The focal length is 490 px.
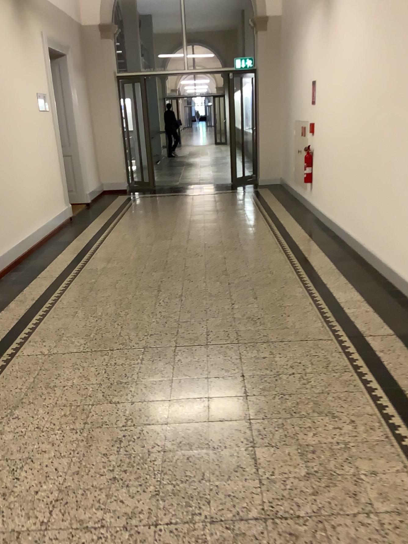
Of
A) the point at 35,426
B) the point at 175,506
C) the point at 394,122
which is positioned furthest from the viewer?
the point at 394,122

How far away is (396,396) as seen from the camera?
2450mm

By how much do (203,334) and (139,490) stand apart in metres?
1.43

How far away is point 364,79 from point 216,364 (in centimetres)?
313

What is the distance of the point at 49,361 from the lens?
303 centimetres

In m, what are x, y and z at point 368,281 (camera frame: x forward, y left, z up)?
(4.07, -1.37, -0.08)

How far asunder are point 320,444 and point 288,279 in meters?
2.24

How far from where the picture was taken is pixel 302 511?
5.90ft

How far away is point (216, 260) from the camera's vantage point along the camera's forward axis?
486 centimetres

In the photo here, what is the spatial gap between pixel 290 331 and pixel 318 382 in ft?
2.16

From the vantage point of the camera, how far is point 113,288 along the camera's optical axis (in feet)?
13.9

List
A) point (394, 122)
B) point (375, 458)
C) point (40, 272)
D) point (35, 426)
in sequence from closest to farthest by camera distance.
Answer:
point (375, 458)
point (35, 426)
point (394, 122)
point (40, 272)

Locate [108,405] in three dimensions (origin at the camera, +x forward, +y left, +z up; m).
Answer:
(2.54, 0.49, -0.69)

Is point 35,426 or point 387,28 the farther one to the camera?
point 387,28

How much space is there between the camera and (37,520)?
1841mm

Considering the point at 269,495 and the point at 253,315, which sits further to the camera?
the point at 253,315

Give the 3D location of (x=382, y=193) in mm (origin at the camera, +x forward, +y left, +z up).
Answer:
(4157, -1522, 665)

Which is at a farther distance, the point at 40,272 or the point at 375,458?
the point at 40,272

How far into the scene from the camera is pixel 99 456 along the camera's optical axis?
2.17m

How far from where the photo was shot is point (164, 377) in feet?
9.08

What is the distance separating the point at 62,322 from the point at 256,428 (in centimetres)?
186

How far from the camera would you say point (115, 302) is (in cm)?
394

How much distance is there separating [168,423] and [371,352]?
1306mm
